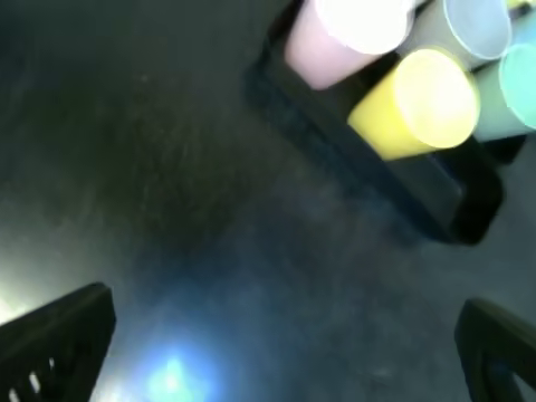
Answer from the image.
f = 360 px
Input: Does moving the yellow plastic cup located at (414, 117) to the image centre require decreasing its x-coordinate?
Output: yes
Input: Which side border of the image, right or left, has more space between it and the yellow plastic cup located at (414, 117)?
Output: left
